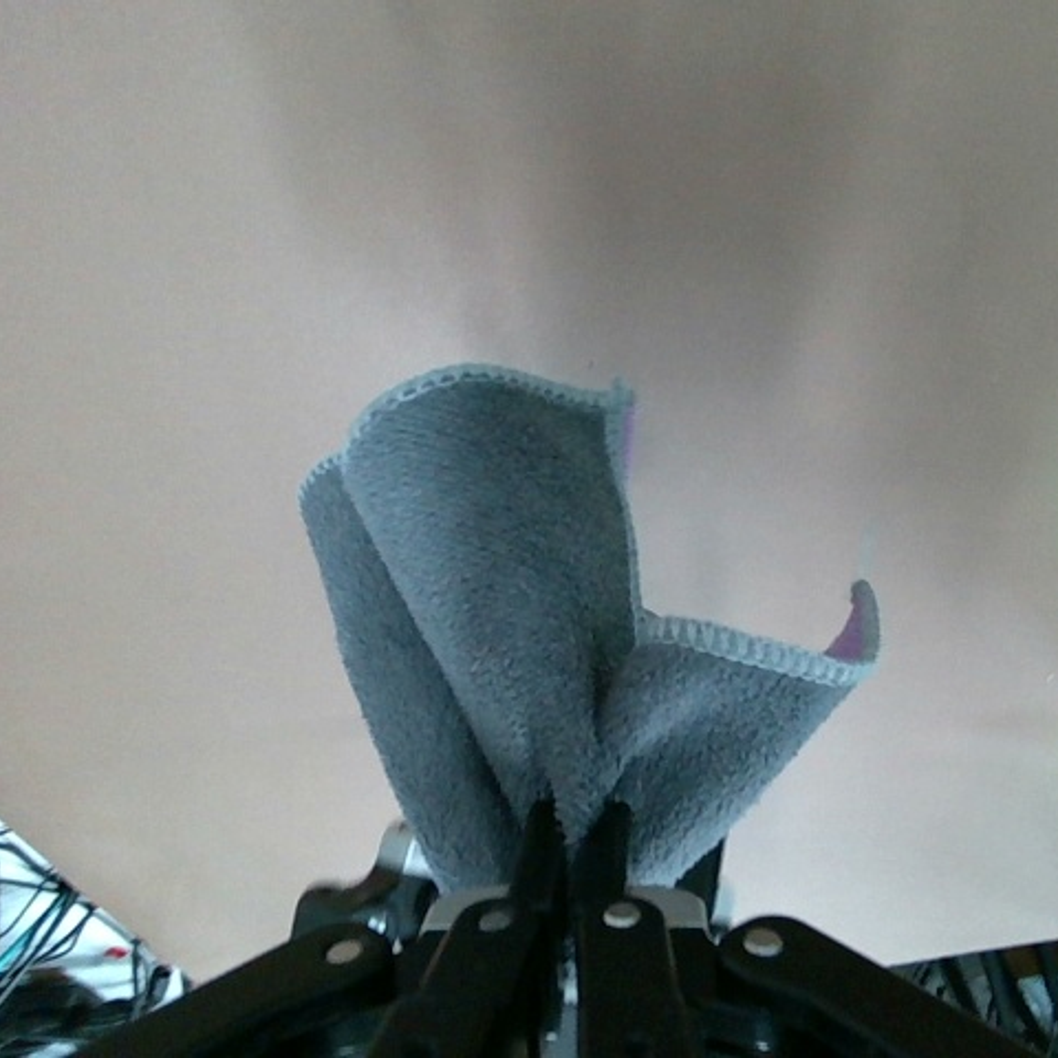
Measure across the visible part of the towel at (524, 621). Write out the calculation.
Real size ≈ 13.2 cm
Endpoints: (336, 456), (742, 813)
Size in the image = √((742 - 336)² + (813 - 456)²) = 541 px
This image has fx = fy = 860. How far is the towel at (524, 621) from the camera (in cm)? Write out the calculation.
Distance = focal length × real size / size in the image = 860 × 13.2 / 541 = 21.0 cm
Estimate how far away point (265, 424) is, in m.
0.450
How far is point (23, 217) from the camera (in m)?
0.363
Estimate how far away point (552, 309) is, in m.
0.426
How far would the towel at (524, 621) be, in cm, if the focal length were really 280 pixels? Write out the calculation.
Distance = focal length × real size / size in the image = 280 × 13.2 / 541 = 6.8 cm
